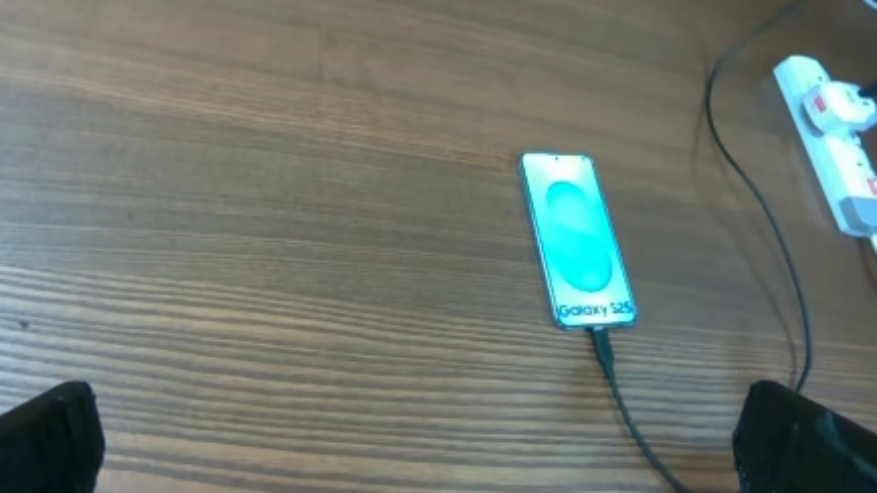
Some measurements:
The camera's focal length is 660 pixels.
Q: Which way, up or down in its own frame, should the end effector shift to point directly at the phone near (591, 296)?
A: down
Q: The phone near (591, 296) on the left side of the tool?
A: no
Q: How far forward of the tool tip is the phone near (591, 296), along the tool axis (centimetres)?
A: 33 centimetres
